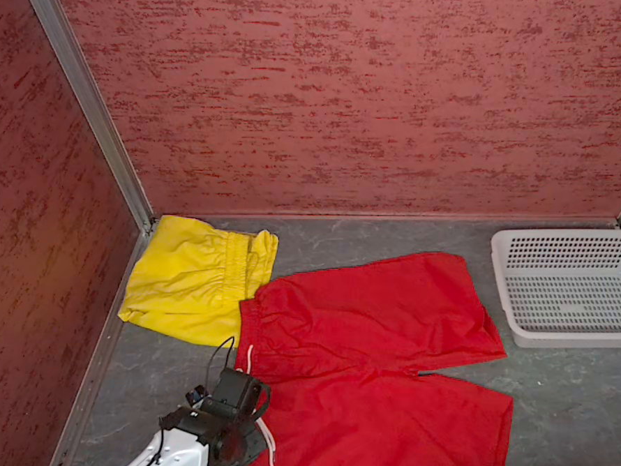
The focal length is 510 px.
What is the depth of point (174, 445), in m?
0.575
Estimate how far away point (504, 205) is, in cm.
124.8
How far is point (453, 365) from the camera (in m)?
0.984
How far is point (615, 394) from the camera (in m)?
0.953
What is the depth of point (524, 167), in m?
1.156
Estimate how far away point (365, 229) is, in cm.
122.3
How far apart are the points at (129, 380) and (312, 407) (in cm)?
36.2
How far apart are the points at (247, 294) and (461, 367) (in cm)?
46.5
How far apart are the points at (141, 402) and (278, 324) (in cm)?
28.6
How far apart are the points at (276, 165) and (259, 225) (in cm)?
16.4
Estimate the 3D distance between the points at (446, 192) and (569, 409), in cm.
55.4
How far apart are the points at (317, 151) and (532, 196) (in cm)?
52.7
